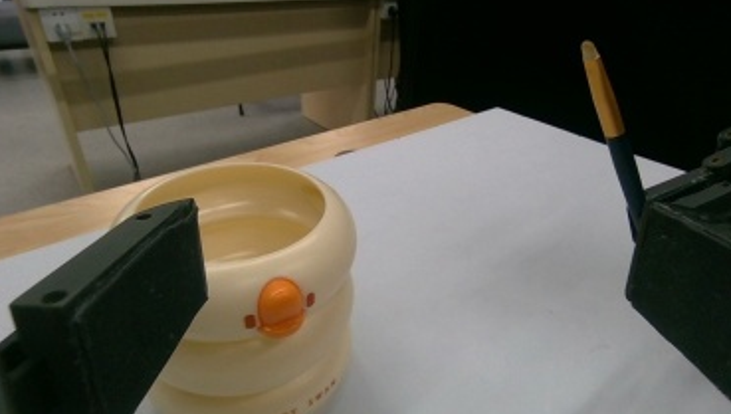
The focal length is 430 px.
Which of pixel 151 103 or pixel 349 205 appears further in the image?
pixel 151 103

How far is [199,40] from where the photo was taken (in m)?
1.409

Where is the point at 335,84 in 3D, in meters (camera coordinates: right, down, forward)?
(-0.125, -0.518, 1.812)

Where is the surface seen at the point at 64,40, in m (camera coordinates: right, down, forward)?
(-0.840, -0.465, 1.194)

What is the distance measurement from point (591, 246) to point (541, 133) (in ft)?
0.755

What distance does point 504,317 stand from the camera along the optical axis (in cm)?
26.7

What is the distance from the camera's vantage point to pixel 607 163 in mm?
463

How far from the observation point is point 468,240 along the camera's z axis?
13.16 inches

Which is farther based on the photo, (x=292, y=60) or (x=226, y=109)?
(x=226, y=109)

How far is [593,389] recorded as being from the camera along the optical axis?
22.6 cm

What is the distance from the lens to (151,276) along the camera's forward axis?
75 mm

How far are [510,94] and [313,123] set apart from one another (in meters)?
1.321

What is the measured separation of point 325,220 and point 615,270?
244mm

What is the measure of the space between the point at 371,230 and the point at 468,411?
0.160m

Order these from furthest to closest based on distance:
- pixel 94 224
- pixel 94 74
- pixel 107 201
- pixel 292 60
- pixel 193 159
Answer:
pixel 193 159 → pixel 292 60 → pixel 94 74 → pixel 107 201 → pixel 94 224

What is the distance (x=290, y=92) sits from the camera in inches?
66.94

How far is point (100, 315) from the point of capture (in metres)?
0.061
